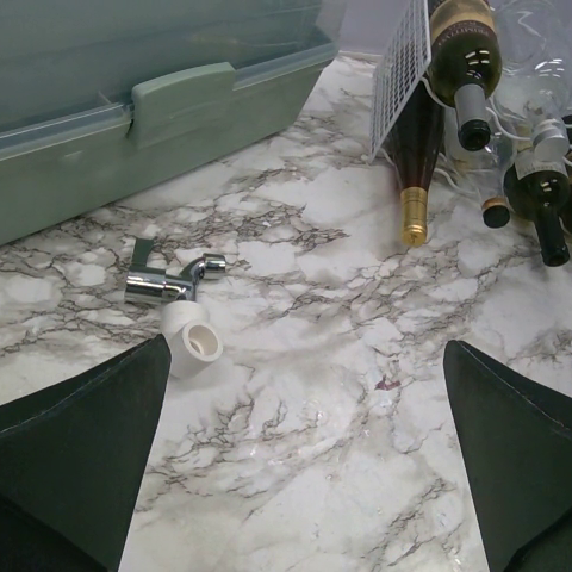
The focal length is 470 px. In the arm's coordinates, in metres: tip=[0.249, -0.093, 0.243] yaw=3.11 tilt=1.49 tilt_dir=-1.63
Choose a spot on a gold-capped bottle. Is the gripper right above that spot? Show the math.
Gold-capped bottle: at (417, 167)
Where the gripper would land: (205, 495)
Gap right in the picture ≈ 0.180 m
Gap up in the picture ≈ 0.351 m
Picture right, in the arm's axes = (cos(yaw), sin(yaw)) = (cos(3.11), sin(3.11)) = (-1.000, 0.032)
Picture up, in the arm's axes = (-sin(yaw), cos(yaw)) = (-0.032, -1.000)
Move = gap right × picture right + gap up × picture up = 0.180 × (-1.000, 0.032) + 0.351 × (-0.032, -1.000) = (-0.191, -0.345) m
New position = tip + move = (0.249, -0.093) + (-0.191, -0.345) = (0.058, -0.438) m
Length of the move = √((-0.191)² + (-0.345)²) = 0.394 m
Lined up (within 0.02 m)? 0.394 ≥ 0.02, so no
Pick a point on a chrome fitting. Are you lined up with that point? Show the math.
Chrome fitting: at (169, 278)
Where the gripper would land: (205, 495)
Gap right in the picture ≈ -0.055 m
Gap up in the picture ≈ 0.155 m
Picture right, in the arm's axes = (cos(yaw), sin(yaw)) = (cos(3.11), sin(3.11)) = (-1.000, 0.032)
Picture up, in the arm's axes = (-sin(yaw), cos(yaw)) = (-0.032, -1.000)
Move = gap right × picture right + gap up × picture up = -0.055 × (-1.000, 0.032) + 0.155 × (-0.032, -1.000) = (0.050, -0.157) m
New position = tip + move = (0.249, -0.093) + (0.050, -0.157) = (0.299, -0.250) m
Length of the move = √(0.050² + (-0.157)²) = 0.165 m
Lined up (within 0.02 m)? 0.165 ≥ 0.02, so no
